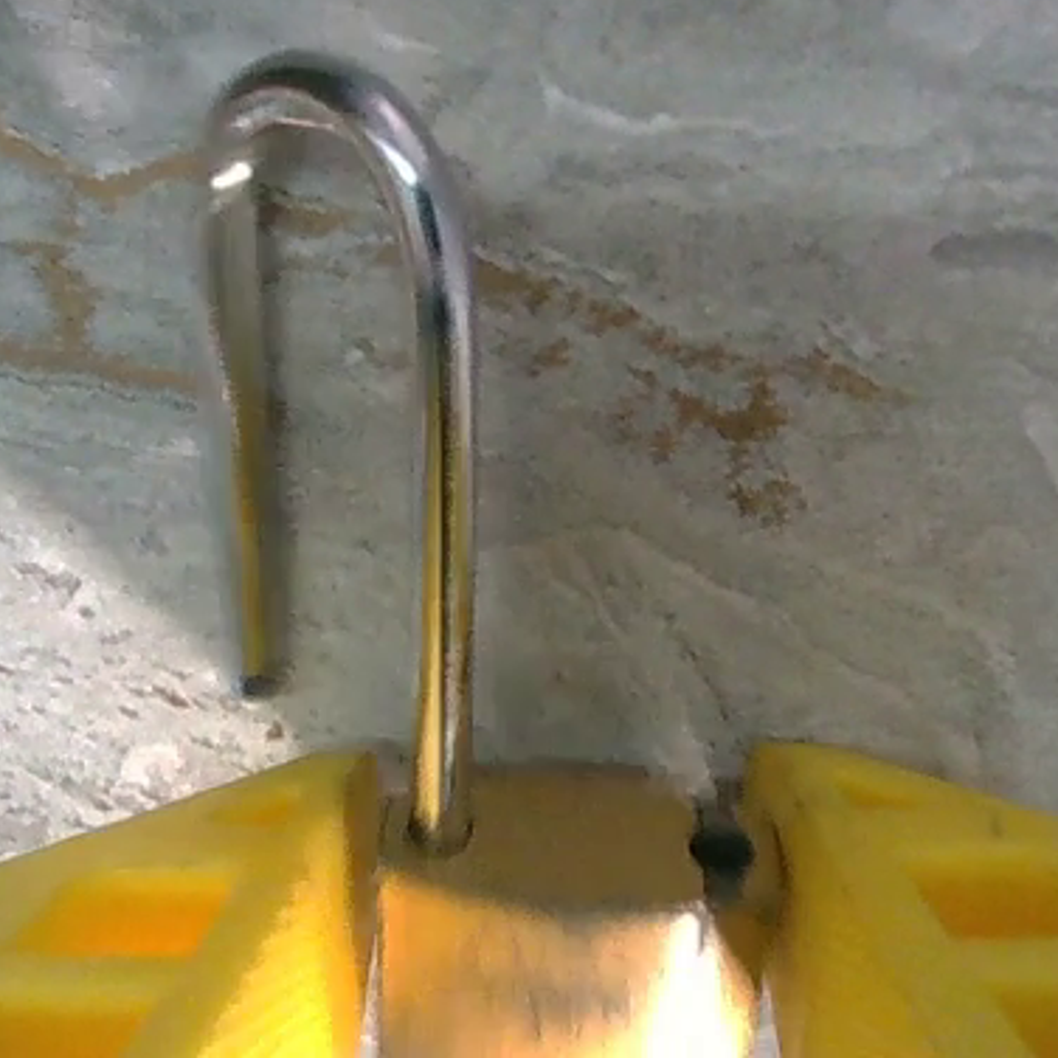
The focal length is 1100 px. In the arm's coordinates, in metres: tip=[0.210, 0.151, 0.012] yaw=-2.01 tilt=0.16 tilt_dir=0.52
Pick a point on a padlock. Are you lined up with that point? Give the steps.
Padlock: at (547, 952)
Spot straight below the gripper: (573, 799)
Error right in the image ≈ 0.001 m
Error up in the image ≈ 0.006 m, ignoring height (the point only appears below the landing spot because of the viewpoint)
Image right, in the arm's axes = (cos(yaw), sin(yaw)) = (cos(-2.01), sin(-2.01)) = (-0.425, -0.905)
Image up, in the arm's axes = (-sin(yaw), cos(yaw)) = (0.905, -0.425)
Move = error right · image right + error up · image up = 0.001 · (-0.425, -0.905) + 0.006 · (0.905, -0.425) = (0.005, -0.003) m
Target = tip + move = (0.210, 0.151) + (0.005, -0.003) = (0.215, 0.148) m
Distance to move = √(0.005² + (-0.003)²) = 0.006 m
Lined up (within 0.02 m)? 0.006 < 0.02, so yes
